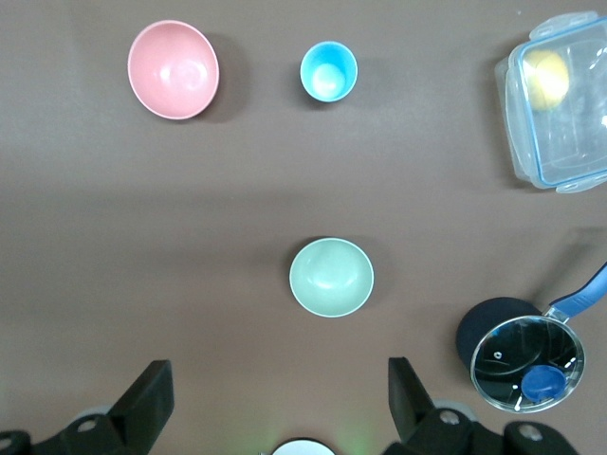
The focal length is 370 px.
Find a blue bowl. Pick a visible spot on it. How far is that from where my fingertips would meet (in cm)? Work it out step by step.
Where the fingertips would meet: at (281, 362), depth ~ 16.4 cm
Blue bowl: at (329, 68), depth ~ 56.0 cm
Forward = object depth - fingertip depth = 56.0 - 16.4 = 39.6 cm
Right of the fingertips ~ 4.7 cm
Down from the fingertips ~ -30.5 cm
Straight-line distance = sqrt(forward**2 + right**2 + down**2) = sqrt(39.6**2 + 4.7**2 + (-30.5)**2) = 50.2 cm
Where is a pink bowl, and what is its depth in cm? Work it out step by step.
Pixel: (174, 66)
Edge pixels: (173, 20), (173, 118)
Size in the image = 118 - 20 = 98 px
Real size ~ 14.1 cm
Depth = focal length * real size / size in the image = 370 * 14.1 / 98 = 53.2 cm
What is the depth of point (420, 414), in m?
0.112
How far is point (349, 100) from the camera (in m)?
0.576
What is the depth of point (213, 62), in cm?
55.0
